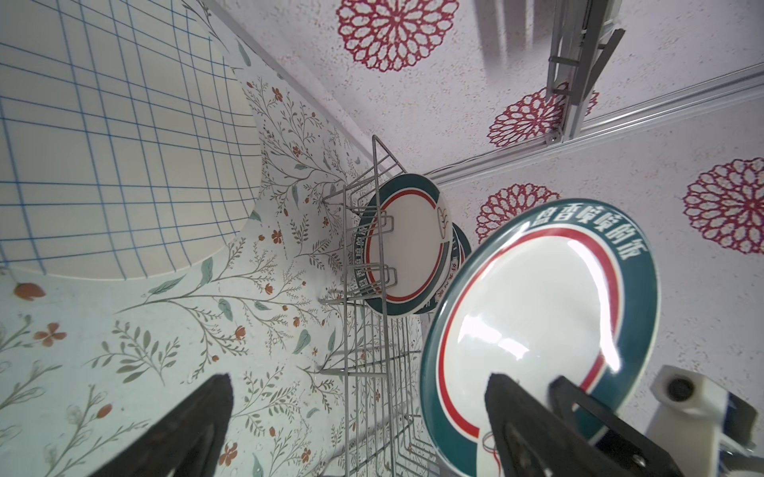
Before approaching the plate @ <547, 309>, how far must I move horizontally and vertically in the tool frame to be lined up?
0.139 m to the right, then 0.049 m down
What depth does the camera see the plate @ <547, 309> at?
0.201 m
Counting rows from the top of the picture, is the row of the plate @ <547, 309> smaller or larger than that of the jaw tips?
smaller
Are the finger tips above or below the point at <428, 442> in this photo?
above
